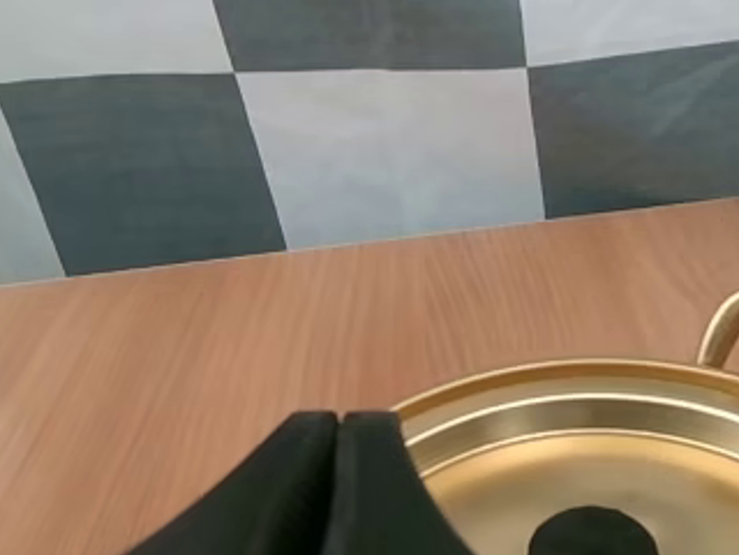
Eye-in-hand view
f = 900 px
Question: Which has the larger distance to the camera, pixel column 502, row 47 or pixel column 509, row 535?
Answer: pixel column 502, row 47

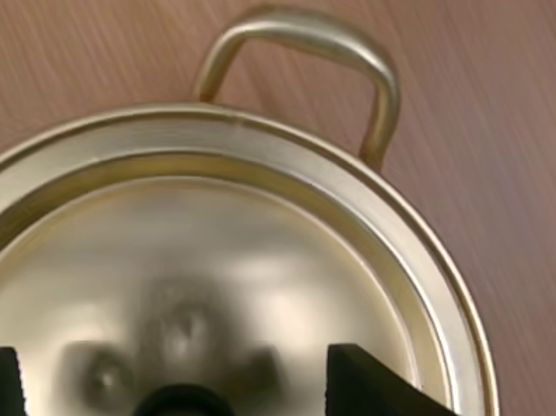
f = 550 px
Question: Which has the larger distance to the camera, the pot near column 434, row 300 or pixel column 524, row 336?
Answer: pixel column 524, row 336

